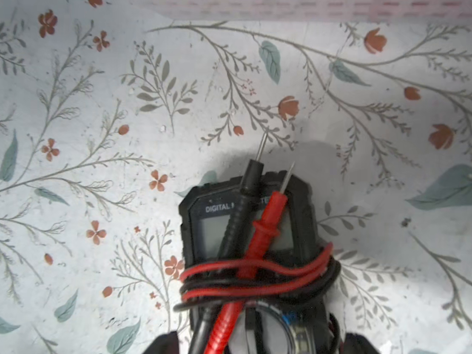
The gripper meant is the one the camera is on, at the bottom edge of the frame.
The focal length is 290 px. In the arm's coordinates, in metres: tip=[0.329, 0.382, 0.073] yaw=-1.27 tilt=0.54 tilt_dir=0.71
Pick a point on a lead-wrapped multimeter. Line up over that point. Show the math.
Lead-wrapped multimeter: at (280, 339)
Going straight down, the gripper lands at: (281, 314)
Offset right in the image ~ -0.002 m
Offset up in the image ~ -0.012 m
Image right, in the arm's axes = (cos(yaw), sin(yaw)) = (cos(-1.27), sin(-1.27)) = (0.296, -0.955)
Image up, in the arm's axes = (-sin(yaw), cos(yaw)) = (0.955, 0.296)
Move = offset right * image right + offset up * image up = -0.002 * (0.296, -0.955) + (-0.012) * (0.955, 0.296) = (-0.012, -0.002) m
Target = tip + move = (0.329, 0.382) + (-0.012, -0.002) = (0.317, 0.380) m
Distance to move = sqrt((-0.012)**2 + (-0.002)**2) = 0.012 m
Lined up to begin with (within 0.02 m)? 0.012 < 0.02, so yes
